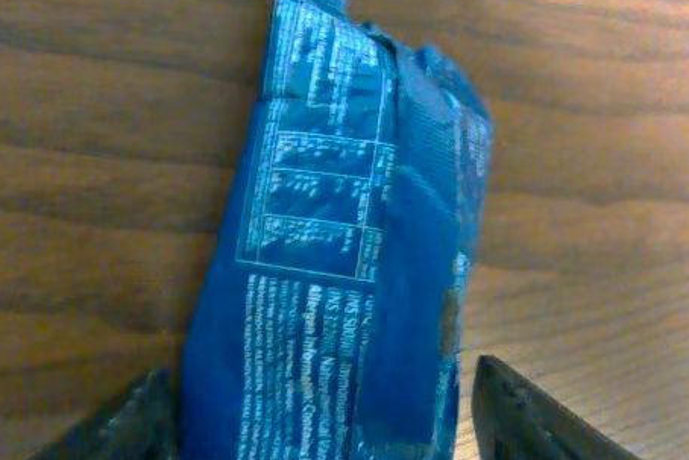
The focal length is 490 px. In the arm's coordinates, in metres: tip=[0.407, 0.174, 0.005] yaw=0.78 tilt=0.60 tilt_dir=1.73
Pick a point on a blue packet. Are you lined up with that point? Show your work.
Blue packet: at (319, 406)
Spot straight below the gripper: (308, 408)
Error right in the image ≈ -0.005 m, ignoring height (the point only appears right of the landing spot because of the viewpoint)
Error up in the image ≈ 0.006 m
Image right, in the arm's axes = (cos(yaw), sin(yaw)) = (cos(0.78), sin(0.78)) = (0.711, 0.703)
Image up, in the arm's axes = (-sin(yaw), cos(yaw)) = (-0.703, 0.711)
Move = error right × image right + error up × image up = -0.005 × (0.711, 0.703) + 0.006 × (-0.703, 0.711) = (-0.008, 0.001) m
Goal = tip + move = (0.407, 0.174) + (-0.008, 0.001) = (0.399, 0.175) m
Distance to move = √((-0.008)² + 0.001²) = 0.008 m
Lined up (within 0.02 m)? 0.008 < 0.02, so yes
